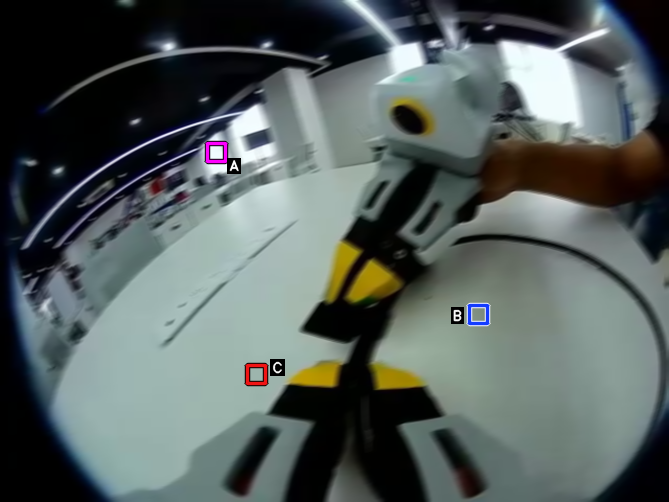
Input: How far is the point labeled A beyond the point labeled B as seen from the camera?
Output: ~5.323m
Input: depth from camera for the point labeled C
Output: ~0.138m
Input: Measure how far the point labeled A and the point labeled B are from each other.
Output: ~7.648m
